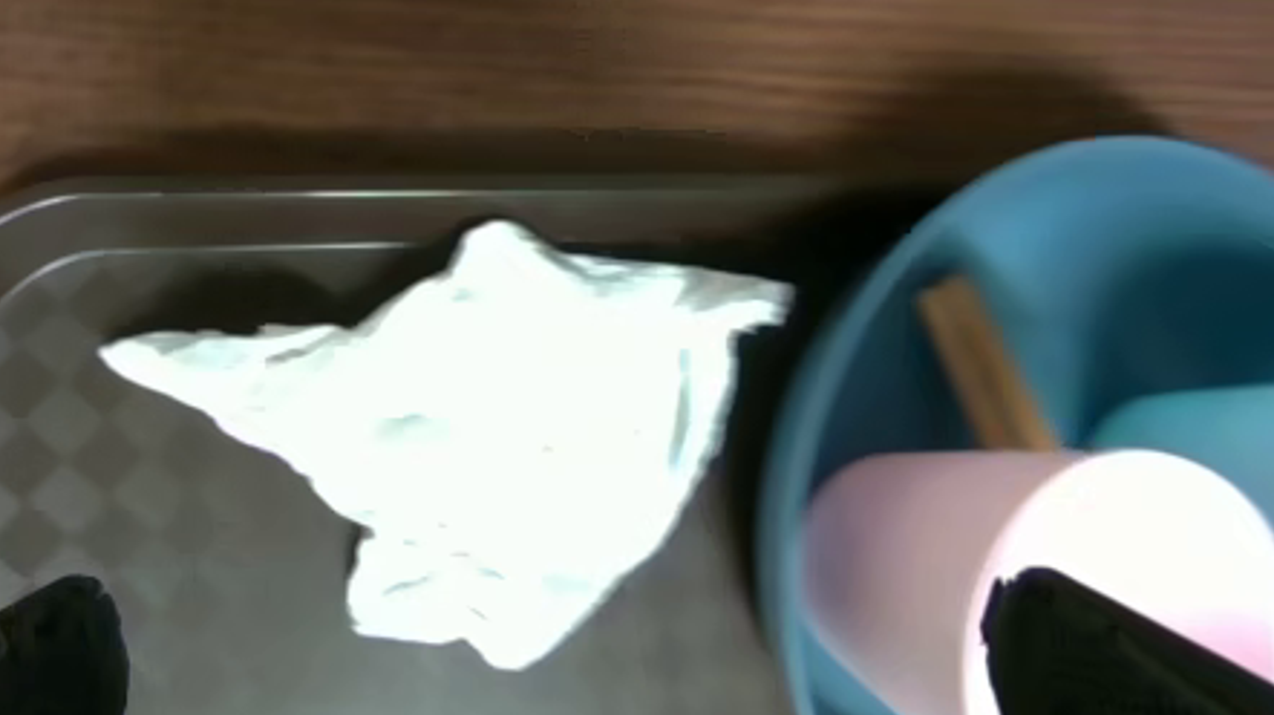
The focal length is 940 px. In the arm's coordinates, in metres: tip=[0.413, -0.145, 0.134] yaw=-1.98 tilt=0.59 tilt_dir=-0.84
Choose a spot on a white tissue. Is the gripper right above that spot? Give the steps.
White tissue: at (494, 422)
Where the gripper would land: (397, 475)
Error right in the image ~ 0.022 m
Error up in the image ~ 0.013 m
Image right, in the arm's axes = (cos(yaw), sin(yaw)) = (cos(-1.98), sin(-1.98)) = (-0.398, -0.917)
Image up, in the arm's axes = (-sin(yaw), cos(yaw)) = (0.917, -0.398)
Move = error right * image right + error up * image up = 0.022 * (-0.398, -0.917) + 0.013 * (0.917, -0.398) = (0.003, -0.025) m
Target = tip + move = (0.413, -0.145) + (0.003, -0.025) = (0.416, -0.170) m
Length of the move = sqrt(0.003**2 + (-0.025)**2) = 0.025 m
Lined up (within 0.02 m)? 0.025 >= 0.02, so no
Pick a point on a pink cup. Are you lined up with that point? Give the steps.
Pink cup: at (929, 523)
Where the gripper would land: (397, 475)
Error right in the image ~ 0.104 m
Error up in the image ~ -0.005 m
Image right, in the arm's axes = (cos(yaw), sin(yaw)) = (cos(-1.98), sin(-1.98)) = (-0.398, -0.917)
Image up, in the arm's axes = (-sin(yaw), cos(yaw)) = (0.917, -0.398)
Move = error right * image right + error up * image up = 0.104 * (-0.398, -0.917) + (-0.005) * (0.917, -0.398) = (-0.046, -0.093) m
Target = tip + move = (0.413, -0.145) + (-0.046, -0.093) = (0.367, -0.238) m
Length of the move = sqrt((-0.046)**2 + (-0.093)**2) = 0.104 m
Lined up (within 0.02 m)? 0.104 >= 0.02, so no
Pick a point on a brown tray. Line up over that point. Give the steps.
Brown tray: at (44, 477)
Where the gripper would land: (397, 475)
Error right in the image ~ -0.077 m
Error up in the image ~ -0.001 m
Image right, in the arm's axes = (cos(yaw), sin(yaw)) = (cos(-1.98), sin(-1.98)) = (-0.398, -0.917)
Image up, in the arm's axes = (-sin(yaw), cos(yaw)) = (0.917, -0.398)
Move = error right * image right + error up * image up = -0.077 * (-0.398, -0.917) + (-0.001) * (0.917, -0.398) = (0.030, 0.071) m
Target = tip + move = (0.413, -0.145) + (0.030, 0.071) = (0.443, -0.074) m
Length of the move = sqrt(0.030**2 + 0.071**2) = 0.077 m
Lined up before moving (within 0.02 m)? 0.077 >= 0.02, so no
